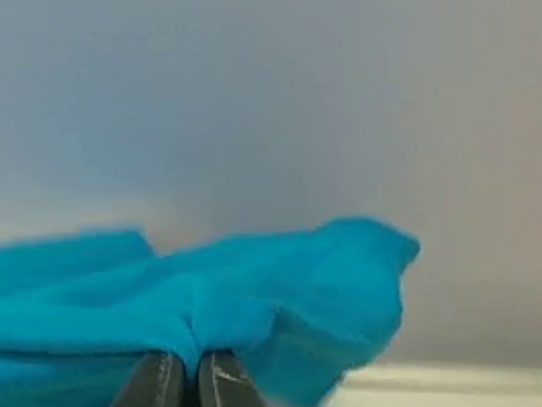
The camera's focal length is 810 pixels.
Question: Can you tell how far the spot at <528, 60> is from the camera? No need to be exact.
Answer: Maybe 48 centimeters.

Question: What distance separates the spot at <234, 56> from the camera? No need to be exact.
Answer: Looks like 52 centimeters.

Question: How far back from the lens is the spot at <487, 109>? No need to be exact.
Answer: Estimated at 52 centimeters.

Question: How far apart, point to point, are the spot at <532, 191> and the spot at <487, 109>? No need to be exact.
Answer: Best guess: 8 centimeters.

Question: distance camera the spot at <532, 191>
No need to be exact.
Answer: It's about 56 centimeters away.

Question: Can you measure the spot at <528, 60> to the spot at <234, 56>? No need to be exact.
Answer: Straight line: 18 centimeters.

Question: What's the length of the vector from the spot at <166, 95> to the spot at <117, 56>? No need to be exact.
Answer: ~4 centimeters

